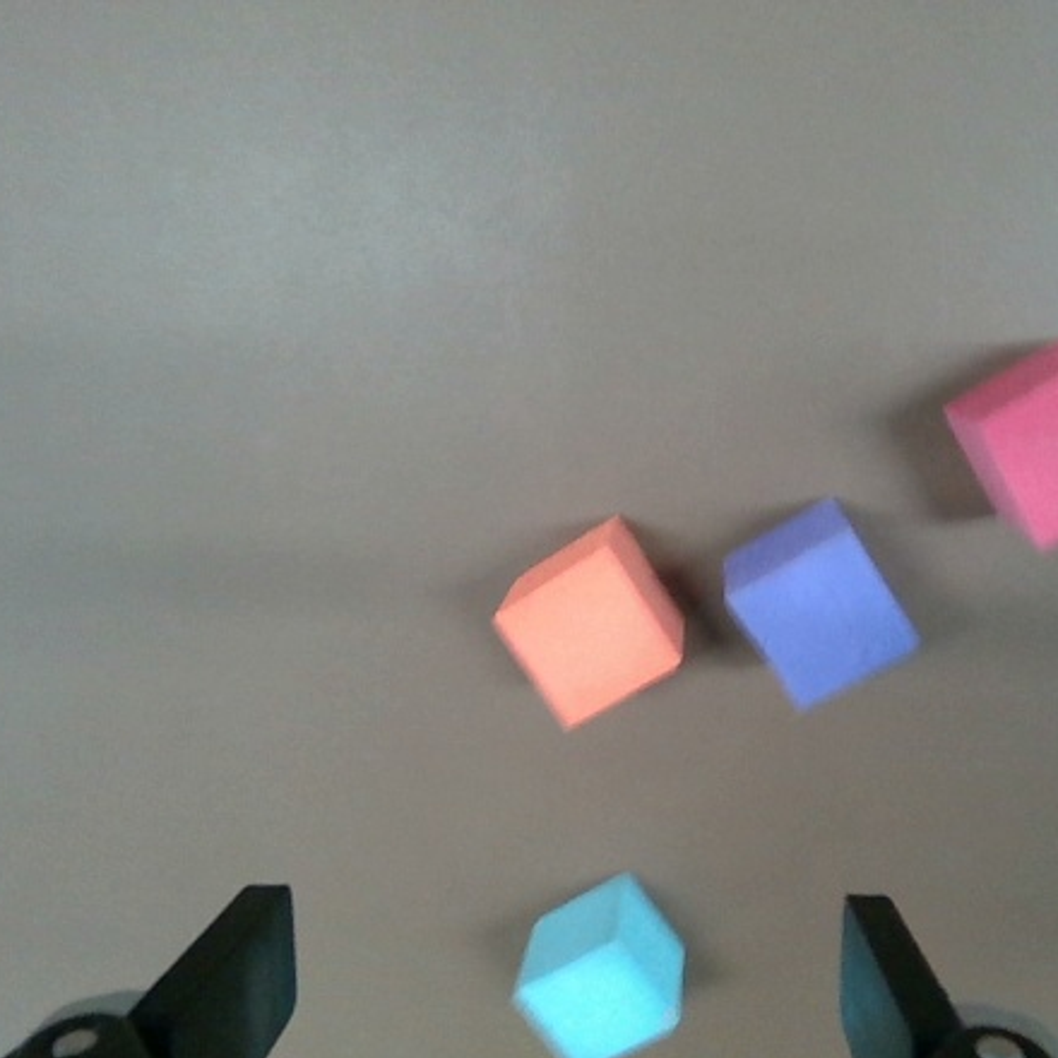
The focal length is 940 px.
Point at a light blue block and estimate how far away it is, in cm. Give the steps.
Pixel: (599, 972)
Edges: (526, 1016), (677, 936)
Span in the image = √((677 − 526)² + (1016 − 936)²) = 171 px
Actual span ≈ 9.1 cm
Distance from the camera = focal length × actual span ÷ span in the image = 940 × 9.1 ÷ 171 = 50.0 cm
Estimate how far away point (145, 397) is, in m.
0.455
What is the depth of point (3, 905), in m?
0.548
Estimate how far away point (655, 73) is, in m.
0.399
